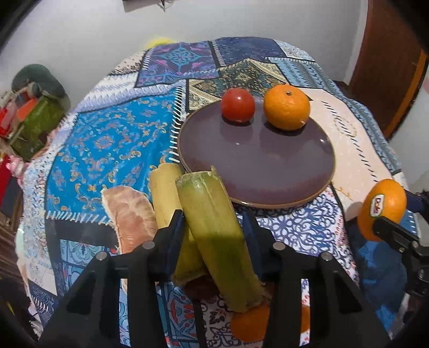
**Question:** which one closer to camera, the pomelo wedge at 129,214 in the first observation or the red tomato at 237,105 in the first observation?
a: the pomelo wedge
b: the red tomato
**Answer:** a

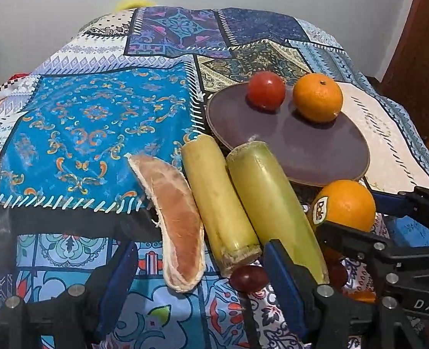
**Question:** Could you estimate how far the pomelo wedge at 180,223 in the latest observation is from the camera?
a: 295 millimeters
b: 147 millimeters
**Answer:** b

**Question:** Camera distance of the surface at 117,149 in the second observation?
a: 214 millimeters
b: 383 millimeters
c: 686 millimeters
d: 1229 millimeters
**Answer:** a

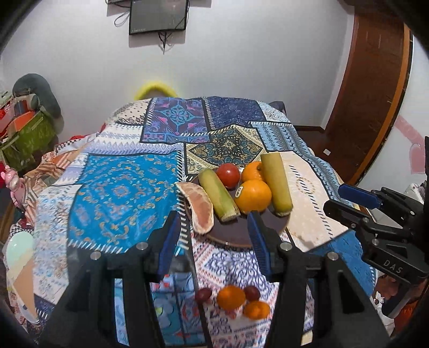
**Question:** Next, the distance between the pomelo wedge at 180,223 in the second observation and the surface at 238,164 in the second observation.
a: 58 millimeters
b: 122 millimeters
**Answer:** a

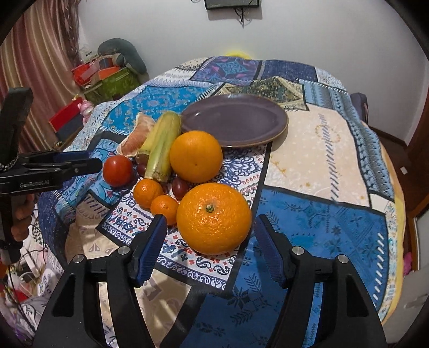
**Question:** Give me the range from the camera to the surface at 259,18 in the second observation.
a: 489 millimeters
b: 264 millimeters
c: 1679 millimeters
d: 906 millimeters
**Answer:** a

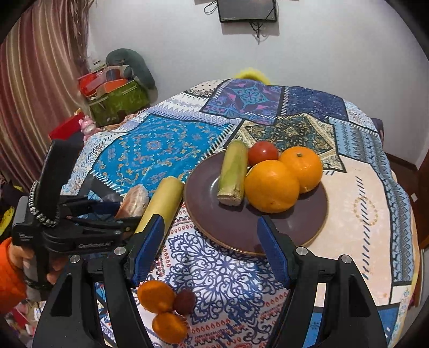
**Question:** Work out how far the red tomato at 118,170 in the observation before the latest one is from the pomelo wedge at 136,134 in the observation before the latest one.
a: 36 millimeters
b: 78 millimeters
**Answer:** b

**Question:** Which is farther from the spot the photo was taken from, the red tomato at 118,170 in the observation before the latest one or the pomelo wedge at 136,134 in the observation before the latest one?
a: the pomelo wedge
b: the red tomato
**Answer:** a

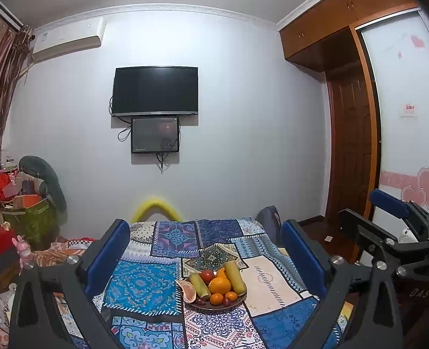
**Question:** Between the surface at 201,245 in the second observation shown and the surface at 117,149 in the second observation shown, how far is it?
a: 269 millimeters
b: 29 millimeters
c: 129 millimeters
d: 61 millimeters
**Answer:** c

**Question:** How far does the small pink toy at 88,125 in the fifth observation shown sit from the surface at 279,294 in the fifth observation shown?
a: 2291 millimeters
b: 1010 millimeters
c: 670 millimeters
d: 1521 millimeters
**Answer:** b

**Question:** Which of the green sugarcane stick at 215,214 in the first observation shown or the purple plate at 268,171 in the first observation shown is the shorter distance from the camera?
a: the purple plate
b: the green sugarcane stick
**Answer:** b

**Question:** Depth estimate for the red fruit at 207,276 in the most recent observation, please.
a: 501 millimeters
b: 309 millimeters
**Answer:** a

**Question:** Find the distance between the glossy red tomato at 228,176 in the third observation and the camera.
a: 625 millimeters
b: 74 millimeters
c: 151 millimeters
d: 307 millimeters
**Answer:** d

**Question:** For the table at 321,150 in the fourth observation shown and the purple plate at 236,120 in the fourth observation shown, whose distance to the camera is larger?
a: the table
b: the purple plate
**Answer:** b

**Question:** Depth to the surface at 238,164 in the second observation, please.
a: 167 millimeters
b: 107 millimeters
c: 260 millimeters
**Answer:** a

